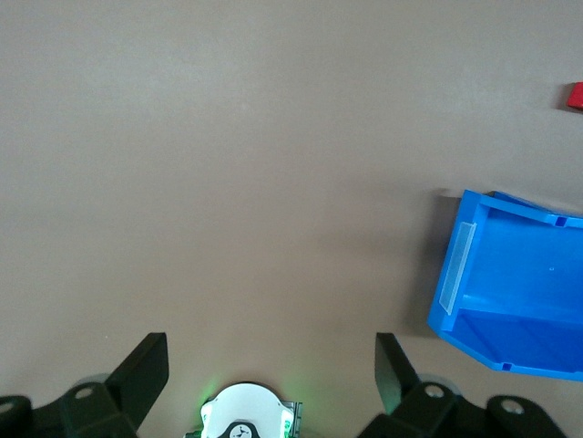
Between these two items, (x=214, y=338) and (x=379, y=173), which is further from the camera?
(x=214, y=338)

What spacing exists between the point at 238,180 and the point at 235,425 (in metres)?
0.47

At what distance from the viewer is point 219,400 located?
2.236 ft

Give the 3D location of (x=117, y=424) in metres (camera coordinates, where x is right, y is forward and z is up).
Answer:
(-0.042, 0.084, -0.048)

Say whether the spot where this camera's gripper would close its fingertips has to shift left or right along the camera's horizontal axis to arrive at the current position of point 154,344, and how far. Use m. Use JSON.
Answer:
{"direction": "left", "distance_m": 0.045}

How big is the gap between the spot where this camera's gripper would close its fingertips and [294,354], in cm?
53.9

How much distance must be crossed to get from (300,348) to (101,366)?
15.56 inches

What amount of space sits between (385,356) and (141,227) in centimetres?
56.9

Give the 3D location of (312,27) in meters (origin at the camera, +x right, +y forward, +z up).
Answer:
(0.028, 0.528, 0.293)

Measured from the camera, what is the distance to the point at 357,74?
1.795 feet

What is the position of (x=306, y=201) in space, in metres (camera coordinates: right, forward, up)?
(0.021, 0.594, 0.036)

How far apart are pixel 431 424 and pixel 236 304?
58.2 centimetres

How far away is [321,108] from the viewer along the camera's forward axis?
22.04 inches

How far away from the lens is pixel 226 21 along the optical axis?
20.71 inches

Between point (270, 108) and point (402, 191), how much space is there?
0.835 feet

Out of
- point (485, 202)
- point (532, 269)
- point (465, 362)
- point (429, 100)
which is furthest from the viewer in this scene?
point (465, 362)

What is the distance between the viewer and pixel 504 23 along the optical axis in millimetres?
525

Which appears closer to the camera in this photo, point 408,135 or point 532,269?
point 408,135

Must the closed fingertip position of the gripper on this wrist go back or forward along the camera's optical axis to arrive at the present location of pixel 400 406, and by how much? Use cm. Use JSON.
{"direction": "back", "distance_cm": 6.4}

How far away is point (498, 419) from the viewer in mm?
92

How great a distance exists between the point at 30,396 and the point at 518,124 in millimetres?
1045

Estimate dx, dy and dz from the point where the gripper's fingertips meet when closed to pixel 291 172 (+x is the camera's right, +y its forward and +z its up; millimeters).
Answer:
(7, 419, 146)

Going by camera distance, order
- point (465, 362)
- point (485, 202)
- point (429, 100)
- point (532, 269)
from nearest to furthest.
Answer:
point (485, 202), point (429, 100), point (532, 269), point (465, 362)

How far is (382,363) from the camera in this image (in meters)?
0.14

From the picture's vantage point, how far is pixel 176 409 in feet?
2.34

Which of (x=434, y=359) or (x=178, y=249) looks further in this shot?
(x=434, y=359)

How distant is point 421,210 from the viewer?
59.2 centimetres
